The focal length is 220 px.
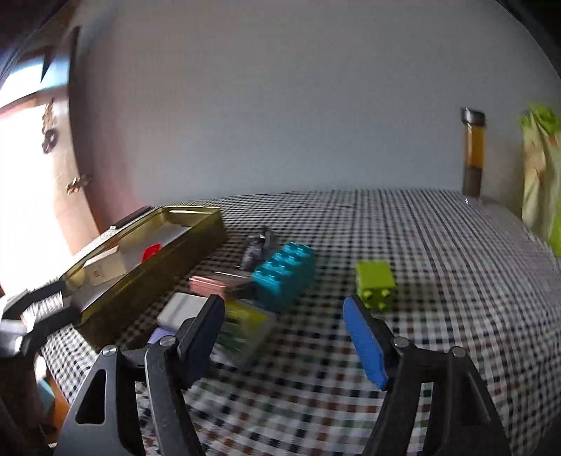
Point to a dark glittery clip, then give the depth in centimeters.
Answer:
(256, 251), 24.2 centimeters

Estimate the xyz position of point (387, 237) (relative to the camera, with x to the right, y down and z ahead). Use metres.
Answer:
(0.147, -0.004, 0.279)

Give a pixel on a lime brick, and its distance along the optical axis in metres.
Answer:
[375, 284], 0.166 metres

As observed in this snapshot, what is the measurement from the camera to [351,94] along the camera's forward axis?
0.377 meters

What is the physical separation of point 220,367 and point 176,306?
0.061 metres

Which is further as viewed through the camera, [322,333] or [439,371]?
[322,333]

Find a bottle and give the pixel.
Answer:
[473,154]

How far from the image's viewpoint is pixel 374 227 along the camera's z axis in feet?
1.018

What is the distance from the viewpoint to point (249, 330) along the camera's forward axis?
15.2 centimetres

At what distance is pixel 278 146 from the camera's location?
0.486m

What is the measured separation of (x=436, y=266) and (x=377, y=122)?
1.141ft

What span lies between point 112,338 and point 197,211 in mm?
266

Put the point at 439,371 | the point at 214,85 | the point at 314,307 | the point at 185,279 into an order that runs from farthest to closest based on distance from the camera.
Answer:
the point at 214,85 → the point at 185,279 → the point at 314,307 → the point at 439,371

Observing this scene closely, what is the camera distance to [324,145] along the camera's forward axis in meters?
0.456

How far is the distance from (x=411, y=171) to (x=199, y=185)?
0.583 meters

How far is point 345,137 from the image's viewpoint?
434mm

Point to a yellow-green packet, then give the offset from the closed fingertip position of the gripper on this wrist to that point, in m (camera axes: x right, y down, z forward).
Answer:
(242,330), offset (-0.032, 0.031, 0.022)

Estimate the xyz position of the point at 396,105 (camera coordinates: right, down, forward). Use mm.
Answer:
(250, -301, 358)

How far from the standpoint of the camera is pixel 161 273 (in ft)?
0.778

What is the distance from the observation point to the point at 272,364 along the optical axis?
0.483ft

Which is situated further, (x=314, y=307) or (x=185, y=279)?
(x=185, y=279)

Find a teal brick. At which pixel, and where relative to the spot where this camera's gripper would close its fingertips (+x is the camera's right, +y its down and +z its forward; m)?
(284,275), offset (0.000, -0.006, 0.056)
